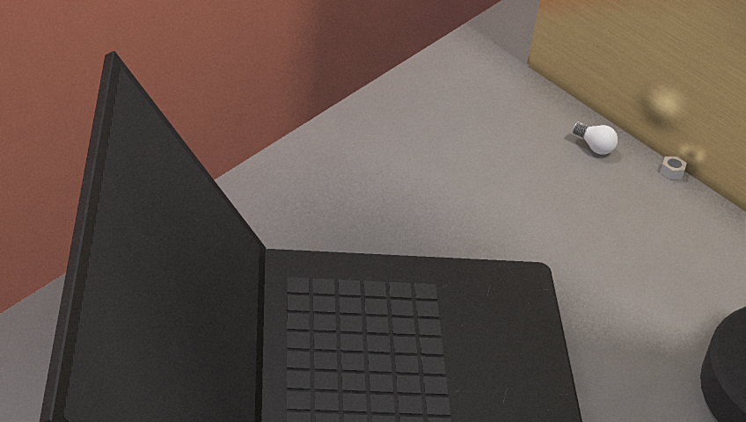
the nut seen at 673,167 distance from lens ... 1.21 m
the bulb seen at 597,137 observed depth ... 1.22 m
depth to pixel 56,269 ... 1.41 m
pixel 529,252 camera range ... 1.12 m
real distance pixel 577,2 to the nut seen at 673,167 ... 0.17 m
